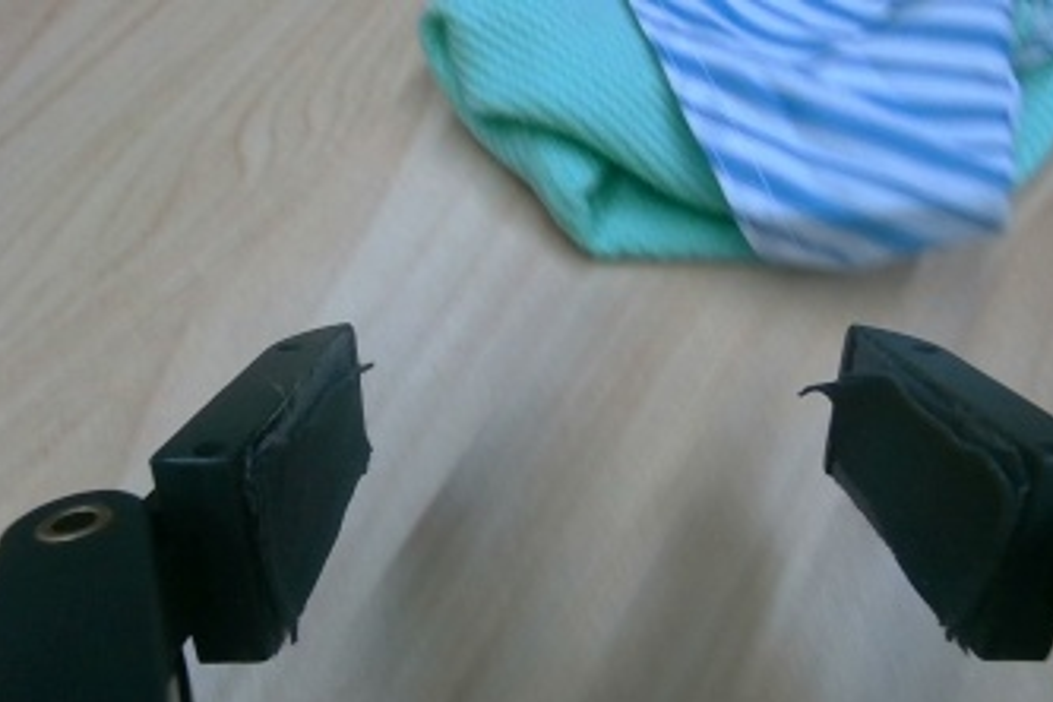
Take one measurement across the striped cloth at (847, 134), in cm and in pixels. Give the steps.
True size ≈ 5.3 cm
Opposite edges: (697, 134), (1013, 134)
Size in the image = 1013 - 697 = 316 px
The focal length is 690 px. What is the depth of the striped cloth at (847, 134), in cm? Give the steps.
Distance = focal length · true size / size in the image = 690 · 5.3 / 316 = 11.6 cm
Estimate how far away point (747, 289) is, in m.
0.138
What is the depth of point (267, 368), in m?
0.086
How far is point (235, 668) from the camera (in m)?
0.109
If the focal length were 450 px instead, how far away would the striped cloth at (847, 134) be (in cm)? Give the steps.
Distance = focal length · true size / size in the image = 450 · 5.3 / 316 = 7.5 cm
